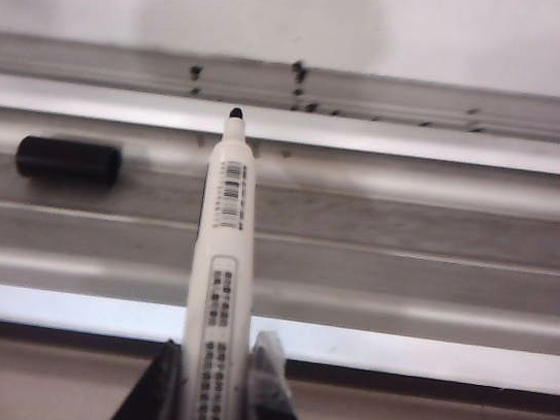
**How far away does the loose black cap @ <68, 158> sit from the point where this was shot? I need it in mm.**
164 mm

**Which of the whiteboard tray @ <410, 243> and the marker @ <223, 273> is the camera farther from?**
the whiteboard tray

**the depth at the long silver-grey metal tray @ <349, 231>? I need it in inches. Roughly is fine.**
6 in

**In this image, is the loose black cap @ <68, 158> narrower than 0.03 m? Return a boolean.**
true

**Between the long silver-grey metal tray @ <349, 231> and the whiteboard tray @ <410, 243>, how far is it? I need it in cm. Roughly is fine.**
2 cm

